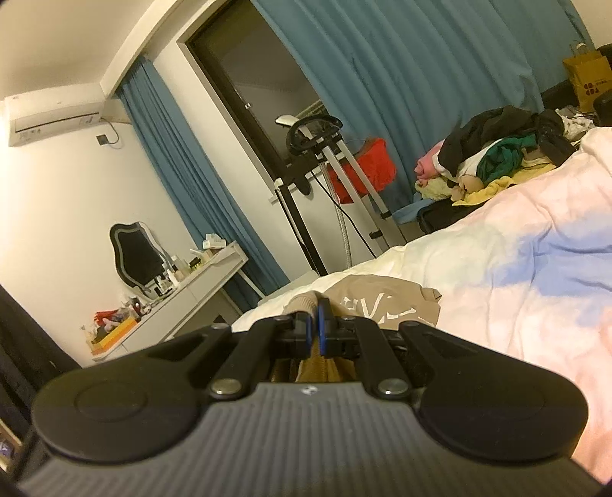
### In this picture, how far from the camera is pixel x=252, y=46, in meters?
1.610 meters from the camera.

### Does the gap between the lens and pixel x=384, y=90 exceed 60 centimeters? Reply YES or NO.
YES.

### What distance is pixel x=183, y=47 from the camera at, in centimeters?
About 163.1 centimeters.

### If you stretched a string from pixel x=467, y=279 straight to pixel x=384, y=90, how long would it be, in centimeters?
Straight line: 128.7 centimeters.

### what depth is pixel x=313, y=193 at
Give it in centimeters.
Roughly 177.9 centimeters.

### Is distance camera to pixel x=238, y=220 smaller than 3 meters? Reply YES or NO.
YES.

